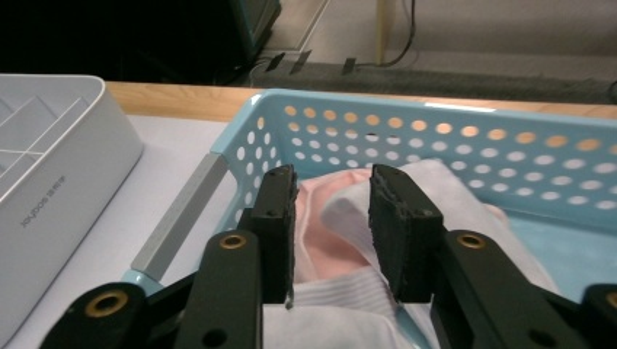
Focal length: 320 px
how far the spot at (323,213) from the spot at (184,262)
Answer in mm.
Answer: Approx. 127 millimetres.
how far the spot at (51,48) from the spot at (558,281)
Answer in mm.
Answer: Approx. 1468 millimetres.
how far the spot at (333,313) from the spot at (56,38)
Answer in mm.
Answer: Approx. 1410 millimetres.
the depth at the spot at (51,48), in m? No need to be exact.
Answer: Approx. 1.09 metres.
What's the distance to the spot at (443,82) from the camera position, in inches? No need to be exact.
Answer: Approx. 54 inches.
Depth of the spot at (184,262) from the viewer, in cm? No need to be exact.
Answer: Approx. 24 centimetres.
